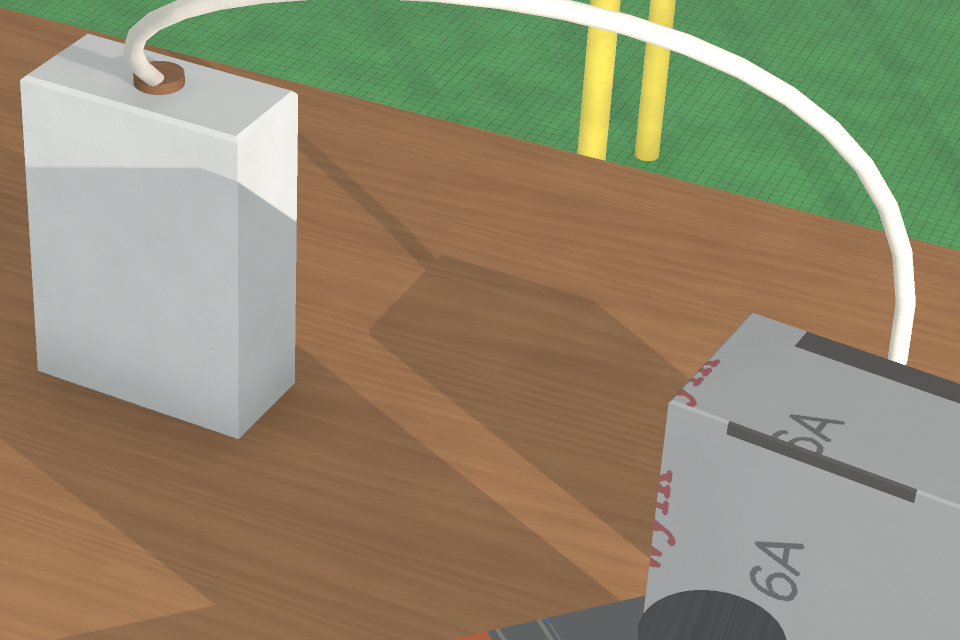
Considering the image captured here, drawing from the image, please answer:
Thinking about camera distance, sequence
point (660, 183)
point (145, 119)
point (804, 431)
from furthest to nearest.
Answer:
point (660, 183), point (145, 119), point (804, 431)

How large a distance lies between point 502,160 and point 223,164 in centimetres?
32.3

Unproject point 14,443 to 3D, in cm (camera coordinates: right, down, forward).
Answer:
(-20.4, 5.4, 102.3)

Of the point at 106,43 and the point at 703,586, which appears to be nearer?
the point at 703,586

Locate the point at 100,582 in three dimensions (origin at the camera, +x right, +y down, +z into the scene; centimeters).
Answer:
(-15.4, 10.7, 94.7)

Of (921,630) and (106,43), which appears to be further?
(106,43)

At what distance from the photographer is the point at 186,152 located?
0.964m

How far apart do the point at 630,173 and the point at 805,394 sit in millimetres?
559

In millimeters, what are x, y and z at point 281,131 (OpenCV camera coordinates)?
(-84, -80, 983)

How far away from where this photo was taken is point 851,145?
86.0 centimetres

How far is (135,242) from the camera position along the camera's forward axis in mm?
1001

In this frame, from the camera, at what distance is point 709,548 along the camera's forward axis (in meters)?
0.716

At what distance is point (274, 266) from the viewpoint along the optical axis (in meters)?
1.014

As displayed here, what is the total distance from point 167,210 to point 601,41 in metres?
1.260

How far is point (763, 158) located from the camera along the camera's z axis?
2712mm

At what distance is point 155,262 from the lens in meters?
1.001

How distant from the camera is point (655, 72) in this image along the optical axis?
2629mm

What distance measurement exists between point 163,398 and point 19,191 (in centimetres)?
21.6

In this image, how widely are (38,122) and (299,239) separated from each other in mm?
214

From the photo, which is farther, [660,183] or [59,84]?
[660,183]

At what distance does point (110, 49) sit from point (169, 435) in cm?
17.2

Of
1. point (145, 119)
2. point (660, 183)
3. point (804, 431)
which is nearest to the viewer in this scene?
point (804, 431)

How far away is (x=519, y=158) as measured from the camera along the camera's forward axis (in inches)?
49.64
